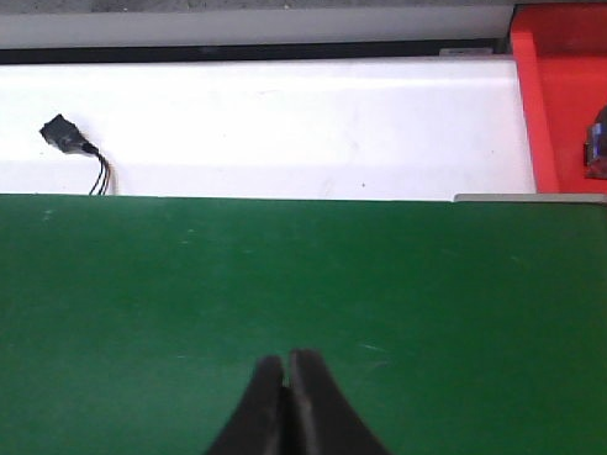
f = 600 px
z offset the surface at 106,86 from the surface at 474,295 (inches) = 7.3
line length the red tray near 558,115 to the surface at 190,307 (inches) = 10.9
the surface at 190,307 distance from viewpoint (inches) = 11.4
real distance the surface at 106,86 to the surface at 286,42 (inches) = 5.6
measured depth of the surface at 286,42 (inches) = 18.2
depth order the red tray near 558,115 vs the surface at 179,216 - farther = red tray near 558,115
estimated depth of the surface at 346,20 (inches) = 17.1
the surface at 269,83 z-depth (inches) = 17.9
